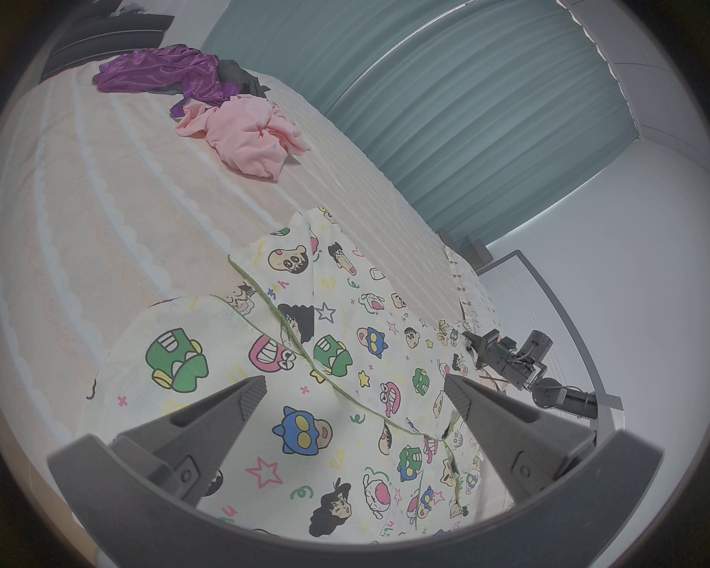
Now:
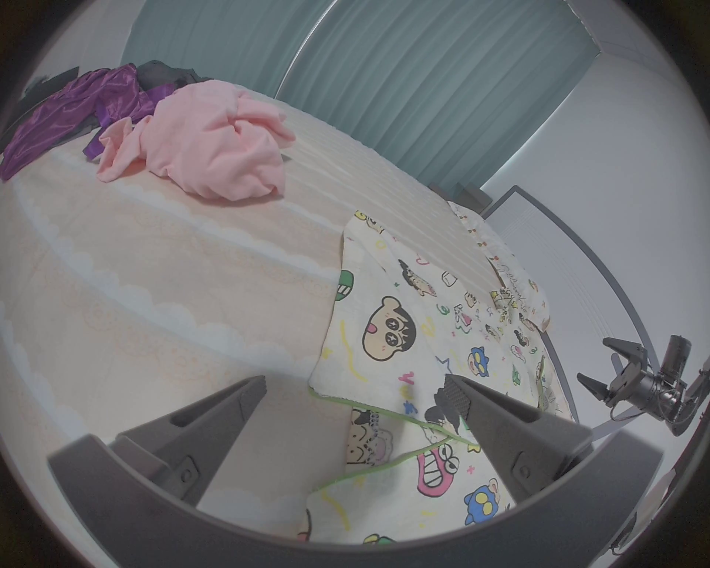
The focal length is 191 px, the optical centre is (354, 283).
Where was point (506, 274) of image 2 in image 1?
[471, 319]
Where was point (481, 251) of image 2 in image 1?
[457, 294]
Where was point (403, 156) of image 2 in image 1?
[422, 197]
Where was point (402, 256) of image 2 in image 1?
[340, 242]
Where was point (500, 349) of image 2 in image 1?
[407, 349]
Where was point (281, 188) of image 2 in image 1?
[276, 176]
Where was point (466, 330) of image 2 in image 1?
[369, 310]
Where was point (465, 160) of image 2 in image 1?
[479, 216]
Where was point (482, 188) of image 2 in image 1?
[487, 246]
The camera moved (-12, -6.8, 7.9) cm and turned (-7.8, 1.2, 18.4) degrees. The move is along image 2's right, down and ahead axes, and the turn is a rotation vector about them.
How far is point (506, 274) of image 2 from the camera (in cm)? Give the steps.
Same point in image 1: (471, 319)
Lens distortion: too large to triangulate
Depth by eye ≈ 59.8 cm
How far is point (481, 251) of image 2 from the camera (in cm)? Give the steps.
Same point in image 1: (457, 294)
Lens distortion: too large to triangulate
Depth by eye ≈ 71.2 cm
